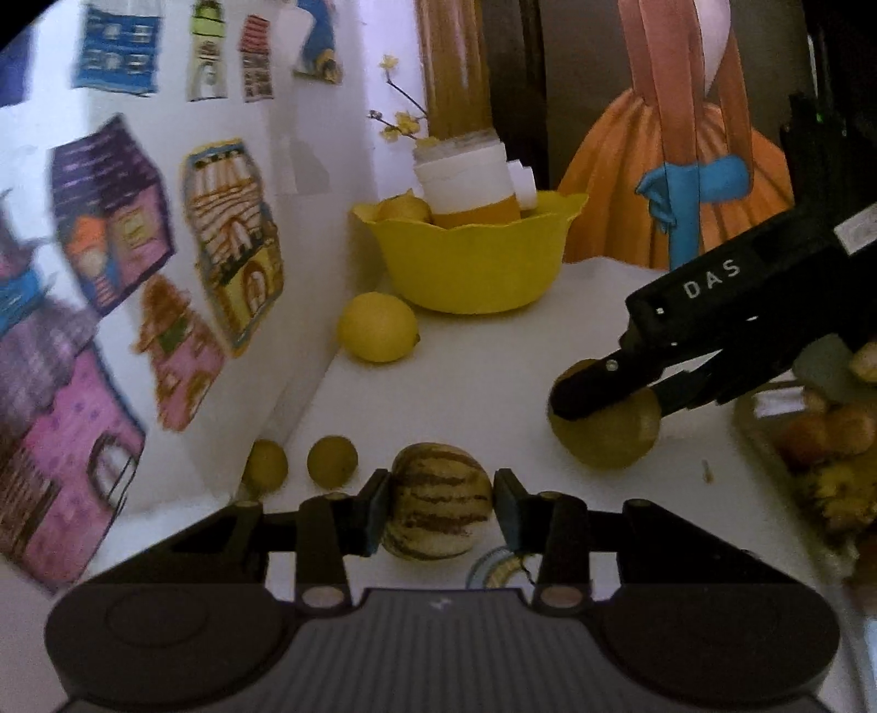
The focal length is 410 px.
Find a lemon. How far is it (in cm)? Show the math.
Location: (377, 327)
Edge pixels: (336, 334), (417, 322)
Apparent size = √((417 - 336)² + (334 - 322)²) = 82 px
Actual size ≈ 6.5 cm
Distance from the camera = focal length × actual size / apparent size = 410 × 6.5 / 82 = 32.5 cm
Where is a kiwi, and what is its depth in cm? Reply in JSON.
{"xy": [603, 434], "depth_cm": 17.7}
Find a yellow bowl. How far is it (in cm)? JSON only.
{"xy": [472, 264], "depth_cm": 31.4}
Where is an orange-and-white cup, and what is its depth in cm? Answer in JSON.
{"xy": [472, 187], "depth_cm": 31.7}
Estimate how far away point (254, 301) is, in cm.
20.5
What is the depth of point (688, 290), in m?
0.114
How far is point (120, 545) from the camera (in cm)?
10.2
